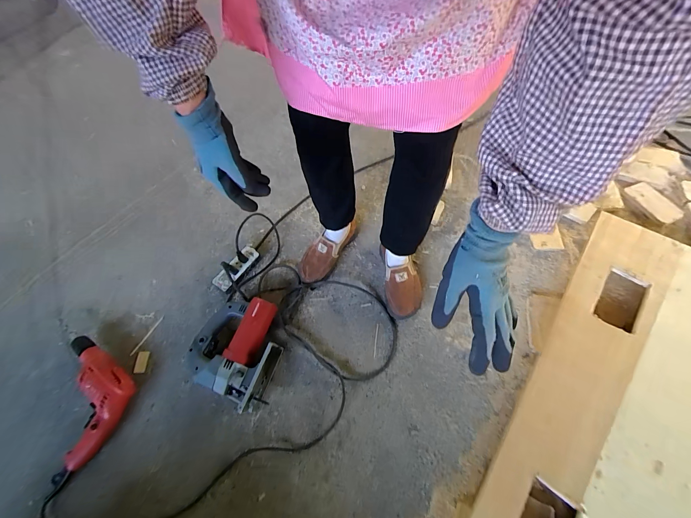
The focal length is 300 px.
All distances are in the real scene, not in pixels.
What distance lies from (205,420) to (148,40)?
2.293ft

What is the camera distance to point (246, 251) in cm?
85.8

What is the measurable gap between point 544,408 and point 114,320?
3.324 ft

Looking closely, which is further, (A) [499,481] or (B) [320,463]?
(B) [320,463]

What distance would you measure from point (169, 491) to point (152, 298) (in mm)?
451

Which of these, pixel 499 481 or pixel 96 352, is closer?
pixel 499 481

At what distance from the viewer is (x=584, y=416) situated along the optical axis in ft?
1.84

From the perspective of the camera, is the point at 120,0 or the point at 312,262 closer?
the point at 120,0

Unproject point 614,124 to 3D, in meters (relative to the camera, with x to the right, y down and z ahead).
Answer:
(0.180, -0.090, 0.202)

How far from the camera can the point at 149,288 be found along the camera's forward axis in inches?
32.63

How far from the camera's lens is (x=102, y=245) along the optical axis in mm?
898

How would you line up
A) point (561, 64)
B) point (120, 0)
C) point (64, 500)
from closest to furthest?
1. point (561, 64)
2. point (120, 0)
3. point (64, 500)

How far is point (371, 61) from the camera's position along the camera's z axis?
37.1 cm

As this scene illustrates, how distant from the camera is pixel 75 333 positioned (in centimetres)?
74.8

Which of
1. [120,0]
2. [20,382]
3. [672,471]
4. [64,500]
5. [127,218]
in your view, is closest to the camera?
[120,0]

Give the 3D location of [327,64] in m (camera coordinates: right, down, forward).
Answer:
(-0.023, -0.248, 0.383)

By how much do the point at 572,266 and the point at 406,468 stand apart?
652 millimetres

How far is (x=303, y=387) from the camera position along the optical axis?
703 mm

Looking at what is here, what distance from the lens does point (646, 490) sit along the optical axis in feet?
1.67

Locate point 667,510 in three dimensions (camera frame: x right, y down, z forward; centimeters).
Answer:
(53.0, 41.5, 49.5)

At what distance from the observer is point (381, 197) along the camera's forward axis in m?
0.95

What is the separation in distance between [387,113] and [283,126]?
29.15 inches

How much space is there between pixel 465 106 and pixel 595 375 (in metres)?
0.58
